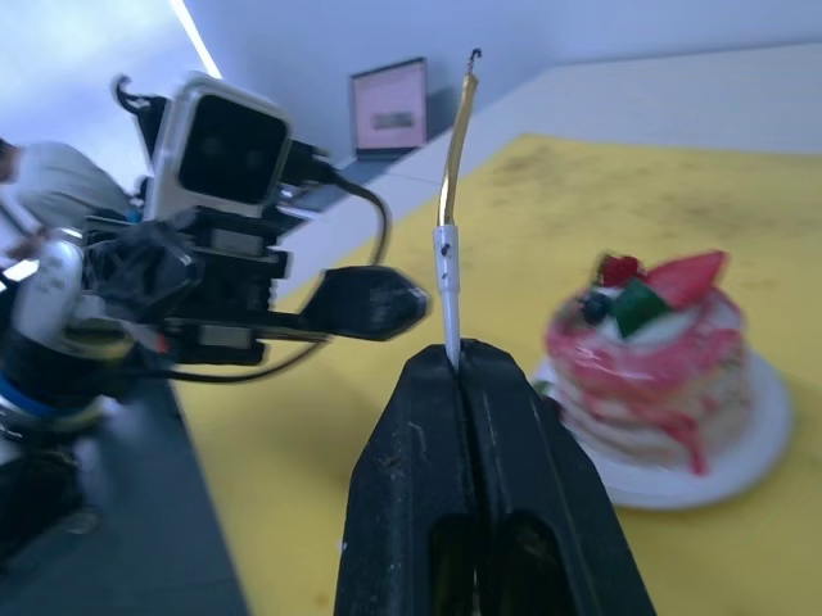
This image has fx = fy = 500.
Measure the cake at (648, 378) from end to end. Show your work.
Physical span ~ 8.8 cm
Edges: (644, 268), (652, 463)
Span in pixels = sqrt((652 - 644)**2 + (463 - 268)**2) = 195 px
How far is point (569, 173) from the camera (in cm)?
51.0
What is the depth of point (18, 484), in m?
0.310
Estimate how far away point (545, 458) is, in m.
0.063
